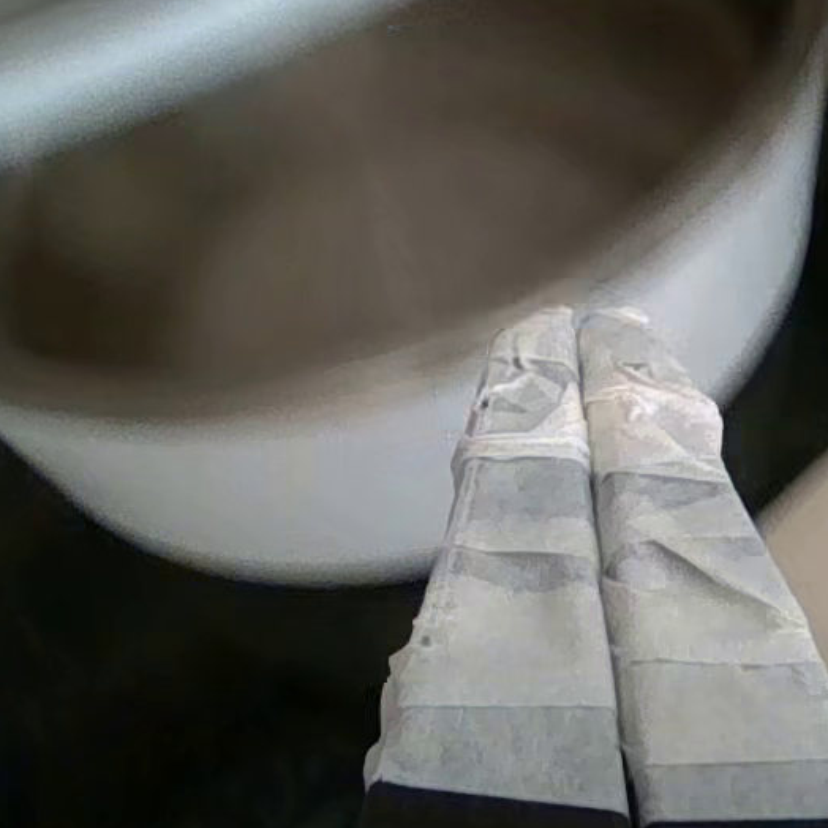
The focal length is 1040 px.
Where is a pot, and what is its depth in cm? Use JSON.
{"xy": [204, 302], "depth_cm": 40.1}
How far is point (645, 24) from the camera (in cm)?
40.0
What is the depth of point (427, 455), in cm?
26.7
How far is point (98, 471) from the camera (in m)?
0.276
